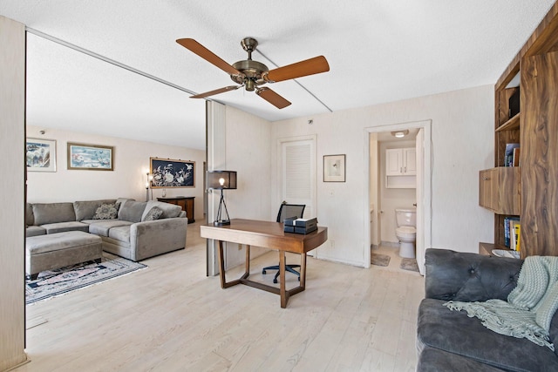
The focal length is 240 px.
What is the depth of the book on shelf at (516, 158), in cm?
217.2
